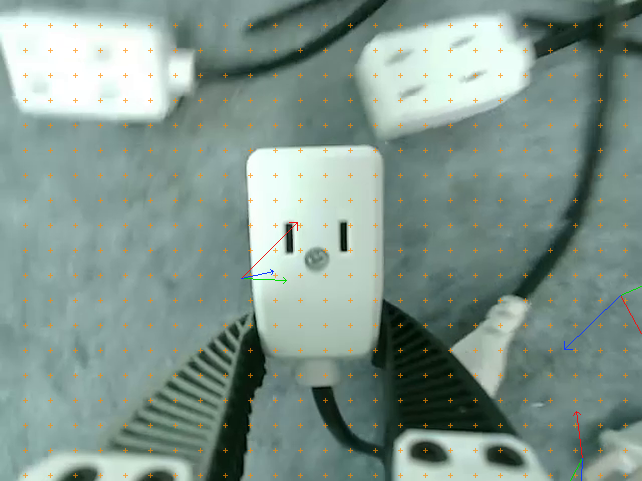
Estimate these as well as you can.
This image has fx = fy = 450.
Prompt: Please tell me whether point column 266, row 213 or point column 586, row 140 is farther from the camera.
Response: point column 586, row 140

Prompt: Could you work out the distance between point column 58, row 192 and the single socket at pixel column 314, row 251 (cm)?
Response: 11.2 centimeters

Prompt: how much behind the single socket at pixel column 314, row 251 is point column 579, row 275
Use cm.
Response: 6.1 centimeters

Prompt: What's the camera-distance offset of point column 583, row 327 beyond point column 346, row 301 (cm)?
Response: 5.6 centimeters

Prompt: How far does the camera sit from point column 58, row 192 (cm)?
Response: 16.2 centimeters

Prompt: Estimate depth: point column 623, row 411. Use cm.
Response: 15.8 centimeters

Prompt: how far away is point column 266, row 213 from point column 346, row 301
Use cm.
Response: 2.7 centimeters

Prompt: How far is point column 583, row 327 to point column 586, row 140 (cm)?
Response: 6.7 centimeters

